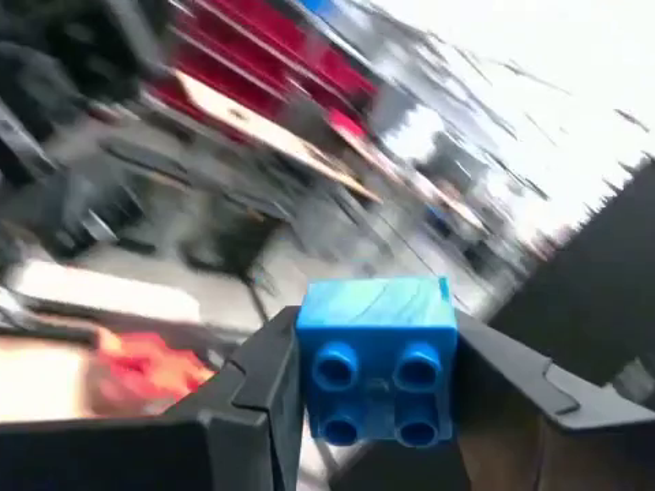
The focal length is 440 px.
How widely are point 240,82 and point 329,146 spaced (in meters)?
1.052

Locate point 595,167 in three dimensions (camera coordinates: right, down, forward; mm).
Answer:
(2365, -693, 3839)

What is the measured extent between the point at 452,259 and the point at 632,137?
1818 mm

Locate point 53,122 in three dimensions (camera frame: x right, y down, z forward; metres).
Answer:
(-0.137, -0.062, 0.221)

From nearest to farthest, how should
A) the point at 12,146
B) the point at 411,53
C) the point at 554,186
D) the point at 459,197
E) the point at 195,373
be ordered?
the point at 12,146 < the point at 195,373 < the point at 554,186 < the point at 459,197 < the point at 411,53

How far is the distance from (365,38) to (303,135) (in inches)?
60.89

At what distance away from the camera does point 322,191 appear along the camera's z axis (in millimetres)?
4178

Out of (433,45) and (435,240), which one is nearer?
(435,240)

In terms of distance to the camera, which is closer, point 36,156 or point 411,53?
point 36,156

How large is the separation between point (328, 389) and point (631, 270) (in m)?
1.408

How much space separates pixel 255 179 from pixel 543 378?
4085mm

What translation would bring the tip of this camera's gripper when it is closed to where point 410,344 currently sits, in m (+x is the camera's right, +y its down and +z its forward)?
(0.005, 0.001, -0.021)

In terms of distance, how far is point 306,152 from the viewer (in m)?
3.701

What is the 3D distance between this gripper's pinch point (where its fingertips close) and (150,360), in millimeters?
637

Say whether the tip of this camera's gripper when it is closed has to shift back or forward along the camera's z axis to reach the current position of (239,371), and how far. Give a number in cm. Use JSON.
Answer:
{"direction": "back", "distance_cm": 3.8}

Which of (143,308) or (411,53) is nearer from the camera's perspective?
(143,308)

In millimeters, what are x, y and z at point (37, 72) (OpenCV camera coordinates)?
(-140, -83, 212)

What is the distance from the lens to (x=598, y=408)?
0.196 ft

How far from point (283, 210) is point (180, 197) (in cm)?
67.5

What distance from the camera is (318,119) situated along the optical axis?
4.180 meters

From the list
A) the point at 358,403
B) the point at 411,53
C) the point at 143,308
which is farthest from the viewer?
the point at 411,53

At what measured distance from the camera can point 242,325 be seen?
251.4cm

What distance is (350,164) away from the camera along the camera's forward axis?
4325 mm

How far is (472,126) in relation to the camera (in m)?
4.561

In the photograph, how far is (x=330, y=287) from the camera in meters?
0.102

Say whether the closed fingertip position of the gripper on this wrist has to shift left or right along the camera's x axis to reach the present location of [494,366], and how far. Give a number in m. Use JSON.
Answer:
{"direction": "right", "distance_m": 0.018}

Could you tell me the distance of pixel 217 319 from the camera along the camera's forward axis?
242.2 centimetres
